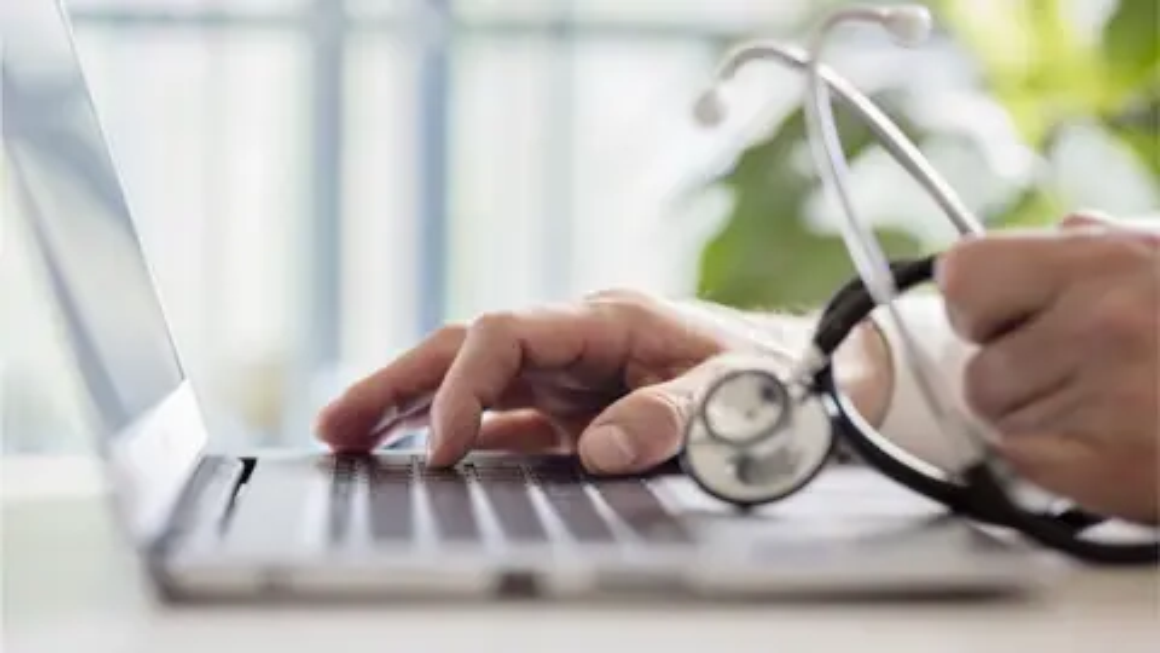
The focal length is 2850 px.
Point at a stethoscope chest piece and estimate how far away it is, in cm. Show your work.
Pixel: (755, 438)
Edge pixels: (682, 458), (827, 419)
Size in pixels = √((827 - 682)² + (458 - 419)²) = 150 px
Real size ≈ 4.4 cm
Depth = focal length × real size / size in pixels = 2850 × 4.4 / 150 = 83.6 cm
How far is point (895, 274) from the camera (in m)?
0.827
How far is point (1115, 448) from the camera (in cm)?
78.3
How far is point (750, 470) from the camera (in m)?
0.833
